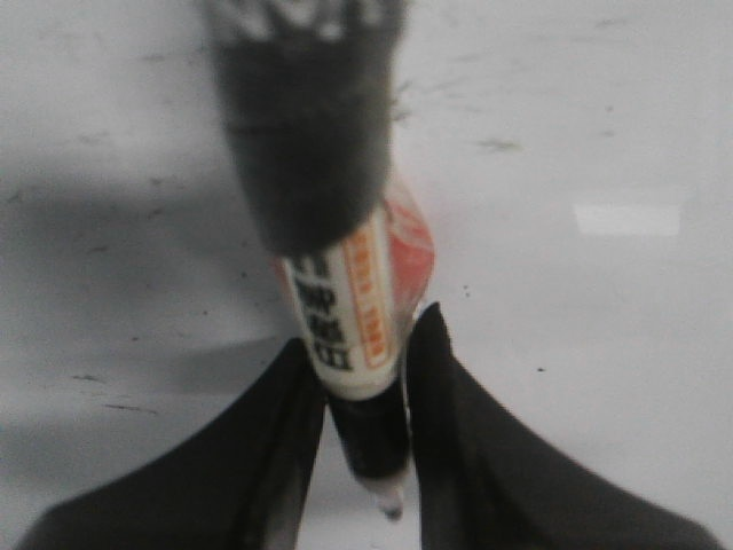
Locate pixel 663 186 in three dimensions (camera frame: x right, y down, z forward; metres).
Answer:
(0.058, -0.012, 0.110)

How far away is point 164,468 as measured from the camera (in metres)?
0.068

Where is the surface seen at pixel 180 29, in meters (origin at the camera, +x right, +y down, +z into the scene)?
(-0.029, -0.035, 0.089)

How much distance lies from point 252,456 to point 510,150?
2.82 inches

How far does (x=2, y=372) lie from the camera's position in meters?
0.151

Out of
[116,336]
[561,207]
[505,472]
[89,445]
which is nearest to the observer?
[505,472]

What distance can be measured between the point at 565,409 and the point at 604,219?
0.067 metres

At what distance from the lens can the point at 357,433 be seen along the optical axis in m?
0.103

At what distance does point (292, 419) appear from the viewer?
8.5cm

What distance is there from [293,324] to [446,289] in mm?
37

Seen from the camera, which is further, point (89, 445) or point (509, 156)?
point (89, 445)

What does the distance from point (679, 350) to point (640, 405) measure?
0.024 m

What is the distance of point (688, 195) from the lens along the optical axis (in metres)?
0.111

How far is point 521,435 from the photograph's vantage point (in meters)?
0.077

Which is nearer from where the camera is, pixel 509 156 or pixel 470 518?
pixel 470 518

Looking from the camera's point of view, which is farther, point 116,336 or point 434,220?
point 116,336

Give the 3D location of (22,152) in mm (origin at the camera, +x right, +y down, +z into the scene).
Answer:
(-65, -18, 107)

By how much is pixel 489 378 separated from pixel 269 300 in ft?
0.215

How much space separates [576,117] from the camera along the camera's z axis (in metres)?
0.102

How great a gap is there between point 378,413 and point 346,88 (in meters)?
0.056

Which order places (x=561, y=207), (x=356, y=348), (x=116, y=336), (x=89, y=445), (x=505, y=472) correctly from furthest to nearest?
(x=89, y=445) → (x=116, y=336) → (x=561, y=207) → (x=356, y=348) → (x=505, y=472)

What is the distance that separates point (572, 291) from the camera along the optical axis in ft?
0.428

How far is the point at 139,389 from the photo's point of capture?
152 millimetres
